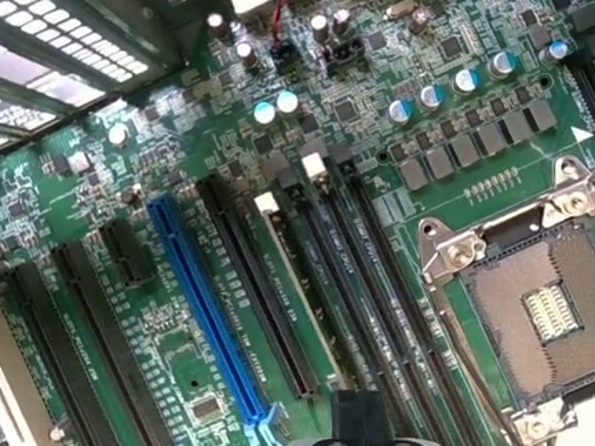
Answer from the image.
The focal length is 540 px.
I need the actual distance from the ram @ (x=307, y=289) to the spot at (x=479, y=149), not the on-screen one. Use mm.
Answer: 83 millimeters
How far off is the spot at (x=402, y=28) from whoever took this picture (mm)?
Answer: 201 millimeters
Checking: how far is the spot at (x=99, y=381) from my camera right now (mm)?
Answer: 215 millimeters
